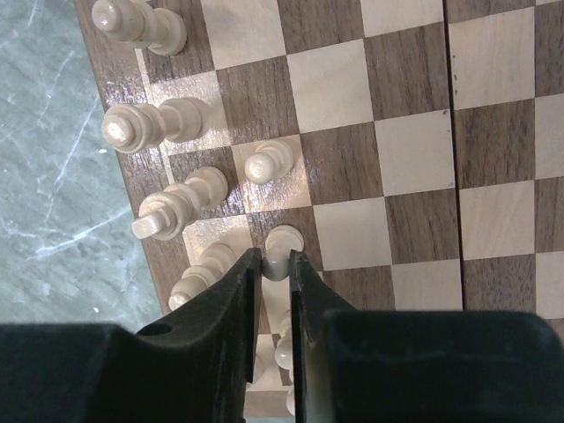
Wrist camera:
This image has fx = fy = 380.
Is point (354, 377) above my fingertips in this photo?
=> No.
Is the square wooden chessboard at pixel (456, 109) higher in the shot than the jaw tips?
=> Yes.
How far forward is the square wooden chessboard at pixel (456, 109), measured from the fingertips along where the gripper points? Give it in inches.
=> 1.5 inches.
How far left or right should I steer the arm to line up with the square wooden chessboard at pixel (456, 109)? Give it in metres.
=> 0.068 metres right.
